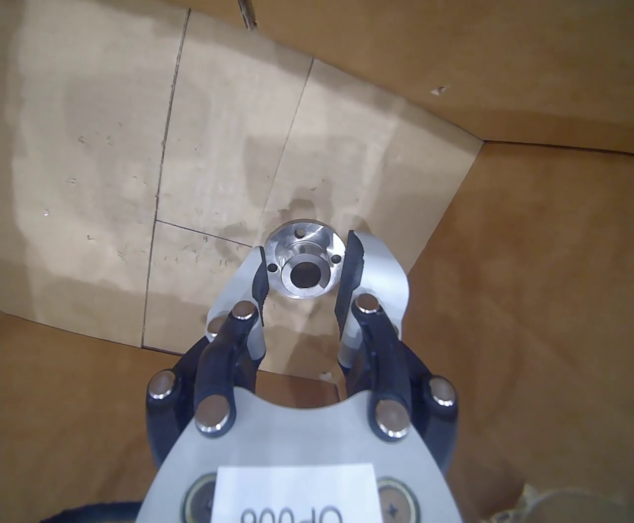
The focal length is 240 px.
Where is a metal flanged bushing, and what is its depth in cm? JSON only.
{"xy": [304, 253], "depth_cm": 12.9}
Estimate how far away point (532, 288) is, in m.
0.094
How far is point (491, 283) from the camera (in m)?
0.113
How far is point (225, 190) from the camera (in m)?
0.137
